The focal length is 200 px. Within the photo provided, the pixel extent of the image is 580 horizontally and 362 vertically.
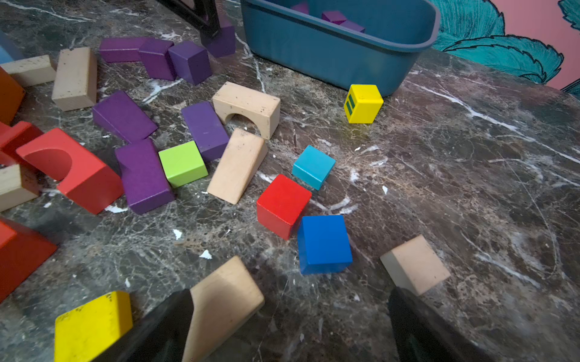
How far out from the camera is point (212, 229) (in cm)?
15.9

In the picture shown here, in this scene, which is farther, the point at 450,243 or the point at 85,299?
the point at 450,243

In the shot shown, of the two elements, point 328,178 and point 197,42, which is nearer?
point 328,178

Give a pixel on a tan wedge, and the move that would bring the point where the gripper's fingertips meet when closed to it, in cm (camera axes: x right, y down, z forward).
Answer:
[222,300], offset (-3.5, 0.7, 1.5)

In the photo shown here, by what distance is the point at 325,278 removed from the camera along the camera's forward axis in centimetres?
14.8

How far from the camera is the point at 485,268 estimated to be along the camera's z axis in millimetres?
162

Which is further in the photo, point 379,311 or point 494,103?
point 494,103

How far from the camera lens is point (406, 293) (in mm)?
89

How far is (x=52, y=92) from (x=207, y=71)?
164mm

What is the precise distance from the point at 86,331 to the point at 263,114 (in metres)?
0.179

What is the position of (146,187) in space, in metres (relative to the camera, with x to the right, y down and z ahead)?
(-0.108, 0.001, 0.156)

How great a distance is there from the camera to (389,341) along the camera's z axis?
131 millimetres

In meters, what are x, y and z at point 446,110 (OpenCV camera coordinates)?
(0.208, -0.092, 0.265)

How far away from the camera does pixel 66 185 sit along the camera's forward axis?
0.136 m

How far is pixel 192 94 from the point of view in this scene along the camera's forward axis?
239 mm

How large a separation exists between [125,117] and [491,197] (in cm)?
35.8

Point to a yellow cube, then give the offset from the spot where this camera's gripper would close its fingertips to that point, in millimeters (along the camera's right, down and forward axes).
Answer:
(363,103), offset (79, -132, 118)

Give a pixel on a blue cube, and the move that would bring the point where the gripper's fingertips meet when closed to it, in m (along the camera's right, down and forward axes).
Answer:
[323,245], offset (0.023, -0.016, 0.034)

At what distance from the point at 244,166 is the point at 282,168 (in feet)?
0.125

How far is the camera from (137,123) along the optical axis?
7.68 inches

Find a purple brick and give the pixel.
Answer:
(221, 41)
